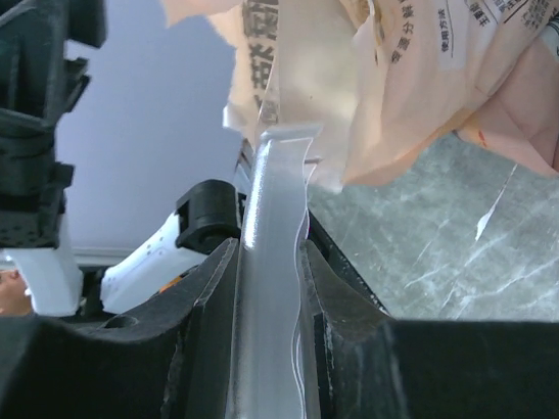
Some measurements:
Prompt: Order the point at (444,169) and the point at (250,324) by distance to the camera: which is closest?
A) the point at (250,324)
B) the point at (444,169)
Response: A) the point at (250,324)

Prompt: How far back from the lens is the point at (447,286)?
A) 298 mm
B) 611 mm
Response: A) 298 mm

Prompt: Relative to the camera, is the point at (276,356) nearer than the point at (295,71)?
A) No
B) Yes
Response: B) Yes

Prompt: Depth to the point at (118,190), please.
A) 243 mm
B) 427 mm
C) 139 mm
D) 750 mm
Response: D) 750 mm

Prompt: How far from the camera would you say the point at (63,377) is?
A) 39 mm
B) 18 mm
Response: A) 39 mm

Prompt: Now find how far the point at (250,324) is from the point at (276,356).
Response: 13 mm.

